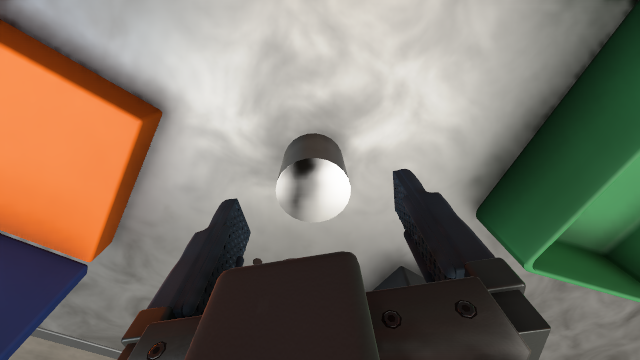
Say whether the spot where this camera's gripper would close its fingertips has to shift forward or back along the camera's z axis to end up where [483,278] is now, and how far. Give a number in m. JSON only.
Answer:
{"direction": "back", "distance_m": 0.082}

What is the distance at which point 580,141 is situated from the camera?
0.176 metres

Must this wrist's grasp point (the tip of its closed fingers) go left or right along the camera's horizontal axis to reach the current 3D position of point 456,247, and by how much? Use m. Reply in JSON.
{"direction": "right", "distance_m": 0.050}

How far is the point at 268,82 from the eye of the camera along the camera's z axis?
189 mm

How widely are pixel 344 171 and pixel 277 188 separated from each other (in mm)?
47

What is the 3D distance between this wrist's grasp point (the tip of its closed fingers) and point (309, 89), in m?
0.091

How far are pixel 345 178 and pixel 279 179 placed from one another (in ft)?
0.146

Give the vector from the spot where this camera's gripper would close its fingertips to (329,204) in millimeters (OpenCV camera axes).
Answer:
(8, 3, 22)

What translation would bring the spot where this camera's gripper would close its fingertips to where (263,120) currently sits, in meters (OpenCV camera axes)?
(-0.044, -0.062, 0.044)

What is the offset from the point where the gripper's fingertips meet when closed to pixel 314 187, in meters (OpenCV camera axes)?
(-0.002, -0.010, 0.015)

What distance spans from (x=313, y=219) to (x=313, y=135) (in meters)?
0.067

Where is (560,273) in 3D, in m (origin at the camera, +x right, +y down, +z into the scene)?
(0.189, 0.074, 0.198)

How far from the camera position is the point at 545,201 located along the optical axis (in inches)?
7.34

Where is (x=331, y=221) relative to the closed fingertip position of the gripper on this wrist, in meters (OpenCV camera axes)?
(0.013, 0.027, 0.094)

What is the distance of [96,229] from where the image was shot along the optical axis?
0.212 metres

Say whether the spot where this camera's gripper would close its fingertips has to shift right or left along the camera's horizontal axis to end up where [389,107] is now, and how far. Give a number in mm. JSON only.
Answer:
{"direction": "right", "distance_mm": 57}

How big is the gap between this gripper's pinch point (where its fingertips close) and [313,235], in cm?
11.0

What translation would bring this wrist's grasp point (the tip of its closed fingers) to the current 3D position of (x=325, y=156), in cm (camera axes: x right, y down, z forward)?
(0.5, -3.0, 1.0)

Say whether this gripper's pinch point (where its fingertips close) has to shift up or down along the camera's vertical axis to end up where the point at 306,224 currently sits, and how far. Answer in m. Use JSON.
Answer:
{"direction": "down", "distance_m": 0.030}

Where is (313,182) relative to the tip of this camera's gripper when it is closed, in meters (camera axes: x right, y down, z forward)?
(-0.003, -0.013, 0.013)
